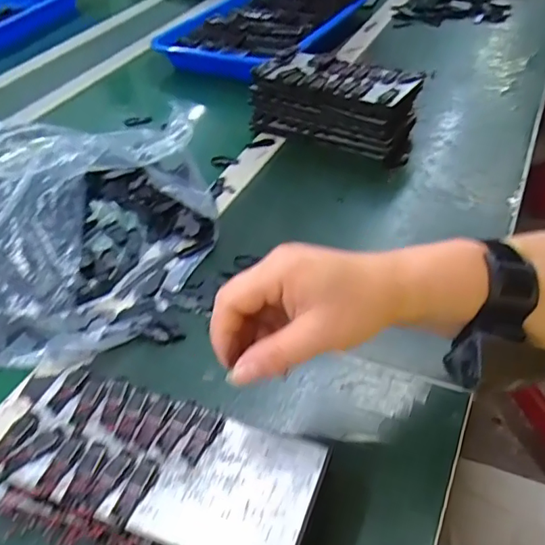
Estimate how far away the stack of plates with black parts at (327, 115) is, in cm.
65.1
